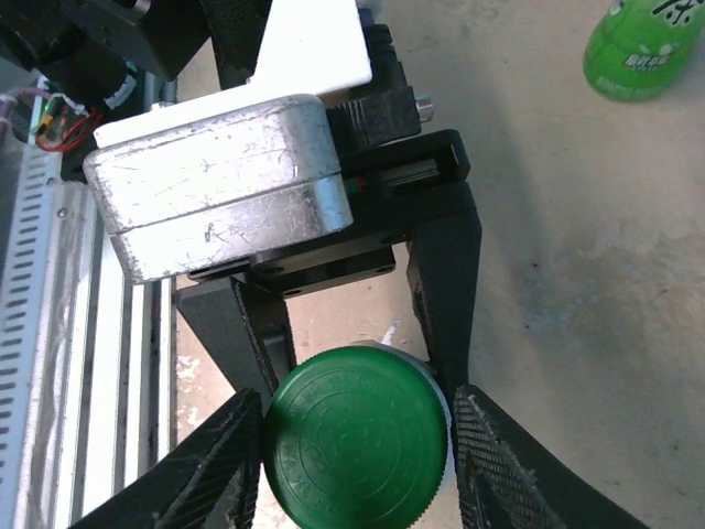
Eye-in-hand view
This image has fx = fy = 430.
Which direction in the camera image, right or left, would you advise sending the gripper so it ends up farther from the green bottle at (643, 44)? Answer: Left.
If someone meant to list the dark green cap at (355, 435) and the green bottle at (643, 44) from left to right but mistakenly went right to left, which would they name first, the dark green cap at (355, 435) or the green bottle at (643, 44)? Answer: The green bottle.
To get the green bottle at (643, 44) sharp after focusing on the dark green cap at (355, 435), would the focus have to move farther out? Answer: Yes.
